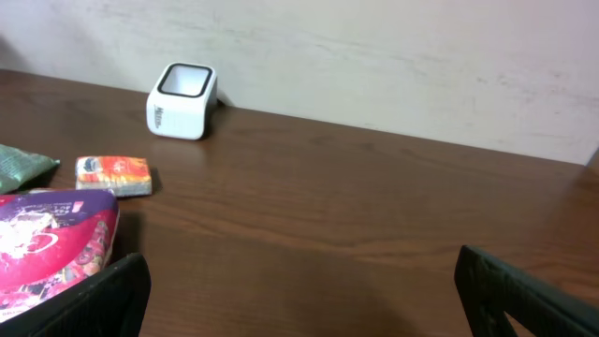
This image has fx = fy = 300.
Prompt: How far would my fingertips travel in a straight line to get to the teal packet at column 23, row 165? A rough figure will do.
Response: 0.37 m.

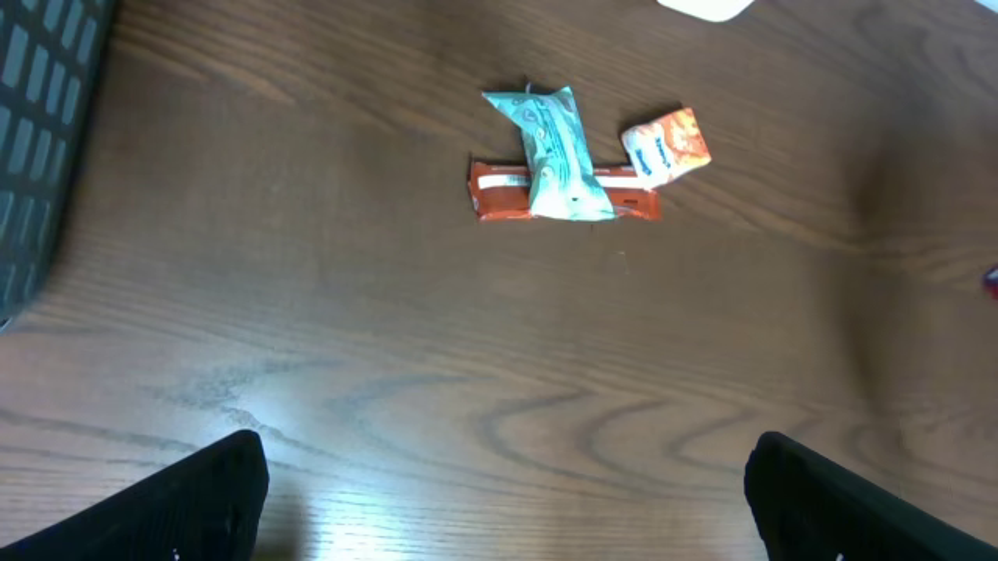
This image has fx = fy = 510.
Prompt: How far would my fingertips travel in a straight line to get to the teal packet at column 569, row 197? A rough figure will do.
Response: 0.30 m.

